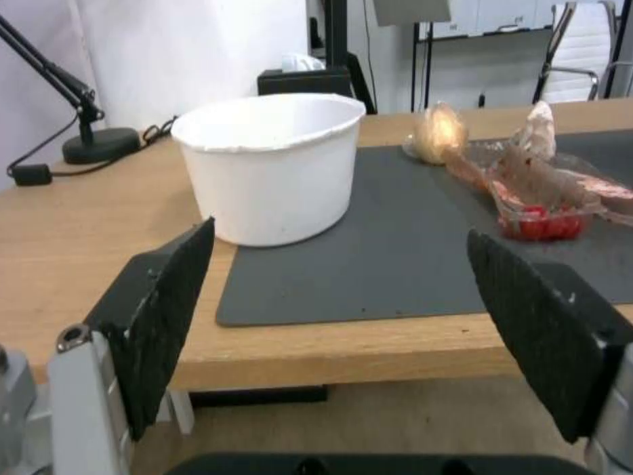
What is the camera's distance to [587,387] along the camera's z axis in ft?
0.242

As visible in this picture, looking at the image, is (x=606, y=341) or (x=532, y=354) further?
(x=532, y=354)

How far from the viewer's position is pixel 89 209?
1.585ft

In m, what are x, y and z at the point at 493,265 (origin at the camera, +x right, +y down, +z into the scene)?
(0.057, 0.007, 0.107)

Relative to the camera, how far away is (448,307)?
282 millimetres

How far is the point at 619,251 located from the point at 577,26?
2.662 metres

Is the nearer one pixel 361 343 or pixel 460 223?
pixel 361 343

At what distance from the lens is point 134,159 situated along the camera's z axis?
2.183 ft

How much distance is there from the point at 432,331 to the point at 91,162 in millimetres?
689

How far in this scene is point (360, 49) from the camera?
9.595ft

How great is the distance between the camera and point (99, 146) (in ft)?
2.168

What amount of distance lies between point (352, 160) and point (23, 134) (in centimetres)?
91.5

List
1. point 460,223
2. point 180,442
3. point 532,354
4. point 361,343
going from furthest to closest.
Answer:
point 180,442, point 460,223, point 361,343, point 532,354

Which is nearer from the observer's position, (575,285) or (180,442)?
(575,285)

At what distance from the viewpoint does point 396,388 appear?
1230 mm

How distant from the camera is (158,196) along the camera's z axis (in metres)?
0.504

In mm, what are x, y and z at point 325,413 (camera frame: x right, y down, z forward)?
(33, 471, 1170)

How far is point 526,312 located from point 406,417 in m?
1.166

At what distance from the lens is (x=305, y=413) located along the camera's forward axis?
3.857 ft

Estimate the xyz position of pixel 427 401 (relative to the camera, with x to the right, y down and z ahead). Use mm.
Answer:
(398, 441, 1178)

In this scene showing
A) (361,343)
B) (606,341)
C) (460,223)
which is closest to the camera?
(606,341)

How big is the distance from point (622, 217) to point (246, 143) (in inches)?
18.41

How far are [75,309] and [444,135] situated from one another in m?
0.498
